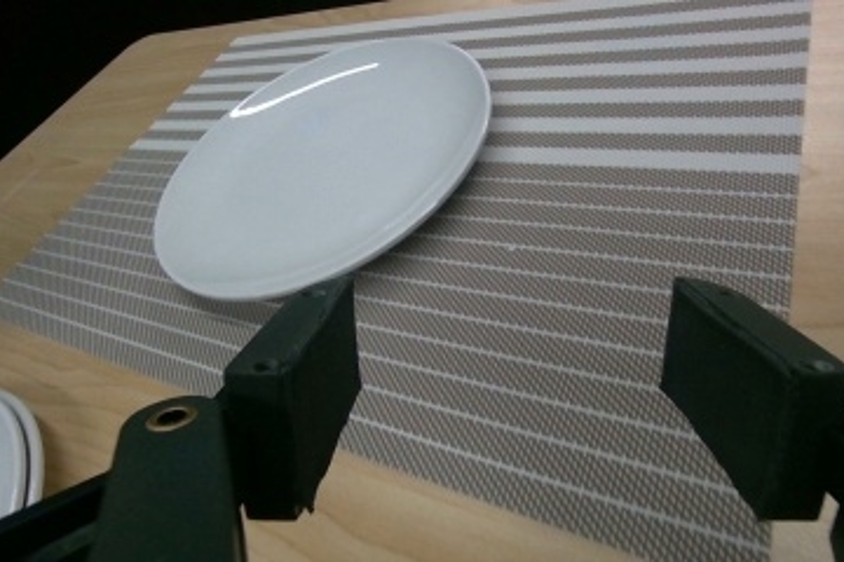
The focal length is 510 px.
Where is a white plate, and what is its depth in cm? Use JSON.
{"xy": [317, 174], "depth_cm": 29.4}
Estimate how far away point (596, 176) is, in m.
0.230
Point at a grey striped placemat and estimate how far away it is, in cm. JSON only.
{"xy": [627, 190], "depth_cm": 22.0}
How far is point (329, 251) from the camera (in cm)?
24.4
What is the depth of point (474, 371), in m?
0.192
